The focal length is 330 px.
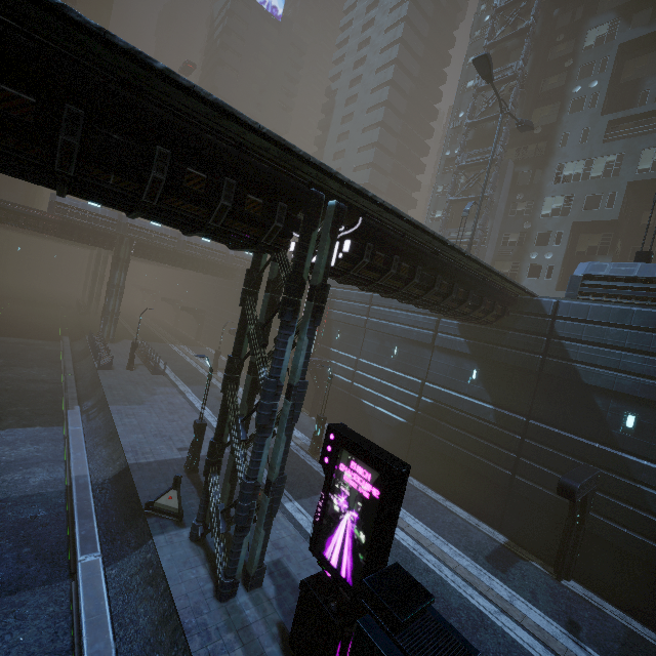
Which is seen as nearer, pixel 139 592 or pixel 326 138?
pixel 139 592

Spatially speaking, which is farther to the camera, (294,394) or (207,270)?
(207,270)

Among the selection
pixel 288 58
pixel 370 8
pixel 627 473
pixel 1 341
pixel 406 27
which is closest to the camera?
pixel 627 473

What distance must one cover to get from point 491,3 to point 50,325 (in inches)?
2619

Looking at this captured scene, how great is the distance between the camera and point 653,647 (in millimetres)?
11477

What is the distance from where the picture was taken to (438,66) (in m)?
52.8

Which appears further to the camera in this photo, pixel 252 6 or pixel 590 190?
pixel 252 6

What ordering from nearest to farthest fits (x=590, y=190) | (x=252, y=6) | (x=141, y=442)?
(x=141, y=442) < (x=590, y=190) < (x=252, y=6)

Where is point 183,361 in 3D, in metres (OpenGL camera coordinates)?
(-15.94, -3.69, -36.31)

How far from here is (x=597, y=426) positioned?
14281mm

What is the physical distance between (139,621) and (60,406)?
17.7 m

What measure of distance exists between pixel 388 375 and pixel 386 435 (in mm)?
4042

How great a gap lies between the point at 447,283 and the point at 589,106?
96.1 ft

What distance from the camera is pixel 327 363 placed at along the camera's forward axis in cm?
2727

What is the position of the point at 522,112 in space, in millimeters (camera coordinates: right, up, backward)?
(18543, 20598, -31312)

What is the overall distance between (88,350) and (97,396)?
12801 millimetres

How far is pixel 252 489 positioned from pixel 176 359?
30874 millimetres

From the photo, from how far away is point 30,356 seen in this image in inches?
1177

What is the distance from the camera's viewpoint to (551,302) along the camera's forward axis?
52.5ft

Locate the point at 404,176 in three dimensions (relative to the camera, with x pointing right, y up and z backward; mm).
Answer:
(12230, 24214, -52531)

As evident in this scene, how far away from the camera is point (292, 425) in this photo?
9961mm

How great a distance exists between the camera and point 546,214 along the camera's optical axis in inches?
1174

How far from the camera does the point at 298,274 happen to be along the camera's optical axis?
909 centimetres
